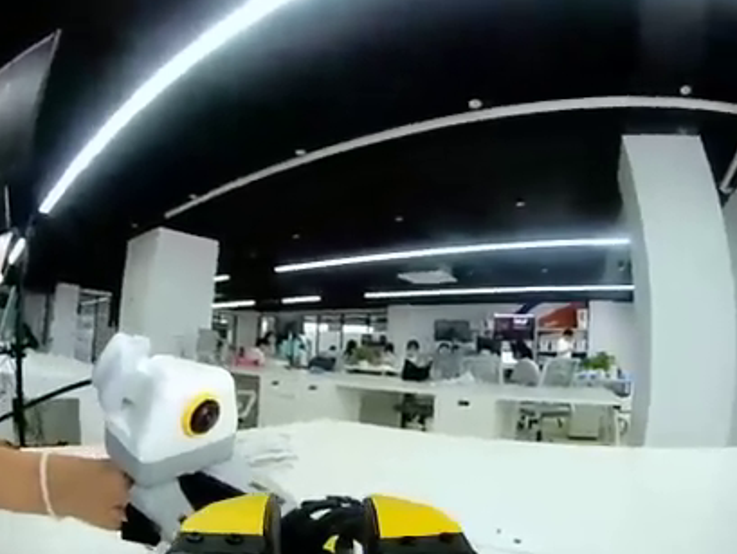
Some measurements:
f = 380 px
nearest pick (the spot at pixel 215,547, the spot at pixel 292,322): the spot at pixel 215,547
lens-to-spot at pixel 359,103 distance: 273cm
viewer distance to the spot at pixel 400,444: 86cm
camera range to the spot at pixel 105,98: 224cm
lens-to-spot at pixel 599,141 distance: 270cm
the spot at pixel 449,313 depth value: 529cm
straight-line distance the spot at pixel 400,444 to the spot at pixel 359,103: 256cm
